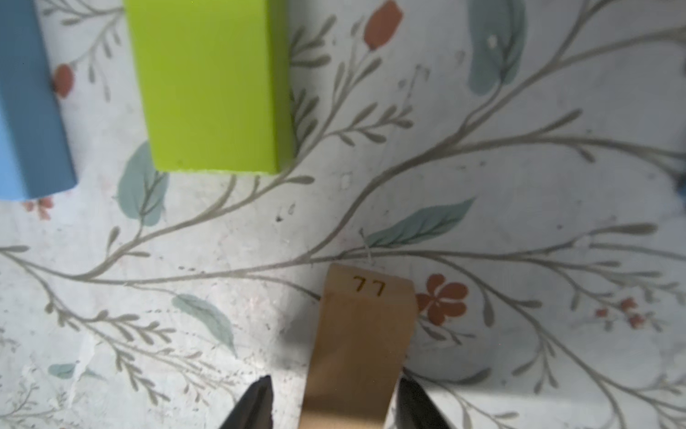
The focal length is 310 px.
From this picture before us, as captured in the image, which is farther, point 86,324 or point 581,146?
point 86,324

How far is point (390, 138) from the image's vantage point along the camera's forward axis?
0.078 meters

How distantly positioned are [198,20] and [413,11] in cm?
4.6

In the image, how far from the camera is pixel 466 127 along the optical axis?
7.6cm

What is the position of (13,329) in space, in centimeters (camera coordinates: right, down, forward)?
(-12.3, 4.0, 11.1)

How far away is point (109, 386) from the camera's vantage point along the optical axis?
115mm

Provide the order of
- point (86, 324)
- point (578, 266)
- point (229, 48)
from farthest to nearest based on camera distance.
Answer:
1. point (86, 324)
2. point (578, 266)
3. point (229, 48)

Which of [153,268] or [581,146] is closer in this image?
[581,146]

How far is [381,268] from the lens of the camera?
89 millimetres

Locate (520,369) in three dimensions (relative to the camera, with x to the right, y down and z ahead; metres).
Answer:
(0.054, 0.044, 0.093)

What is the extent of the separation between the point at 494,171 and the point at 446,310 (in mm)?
39

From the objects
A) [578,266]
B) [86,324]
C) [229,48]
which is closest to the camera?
[229,48]

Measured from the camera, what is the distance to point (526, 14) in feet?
0.223

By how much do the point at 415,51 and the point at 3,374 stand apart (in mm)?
186

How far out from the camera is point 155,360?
0.108 metres

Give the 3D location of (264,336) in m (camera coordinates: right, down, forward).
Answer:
(-0.026, 0.038, 0.100)

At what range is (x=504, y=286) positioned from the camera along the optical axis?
86 millimetres

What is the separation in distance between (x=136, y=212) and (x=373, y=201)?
0.070 metres

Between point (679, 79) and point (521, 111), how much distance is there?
3.2cm

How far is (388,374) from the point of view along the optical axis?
8.0cm

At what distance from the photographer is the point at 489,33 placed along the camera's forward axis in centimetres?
7.0

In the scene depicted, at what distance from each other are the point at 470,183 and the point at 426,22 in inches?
1.44

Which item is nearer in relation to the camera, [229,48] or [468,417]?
[229,48]
